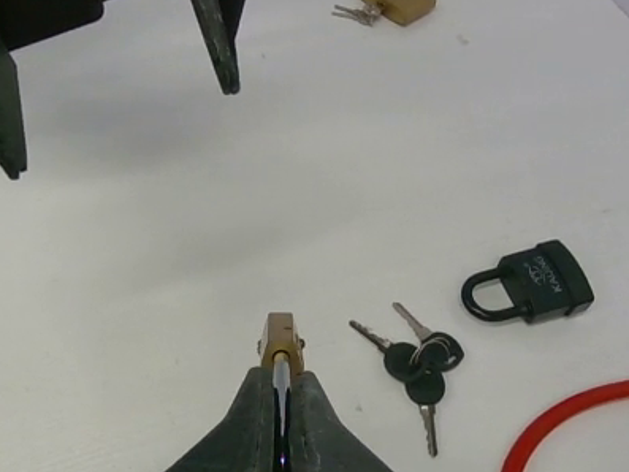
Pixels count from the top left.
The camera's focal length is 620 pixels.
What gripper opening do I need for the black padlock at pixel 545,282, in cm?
approximately 5.4cm

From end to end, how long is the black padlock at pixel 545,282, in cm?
approximately 8.7cm

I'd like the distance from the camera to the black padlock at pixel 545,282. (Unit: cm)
approximately 44.0cm

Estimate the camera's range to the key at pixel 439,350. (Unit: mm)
approximately 423mm

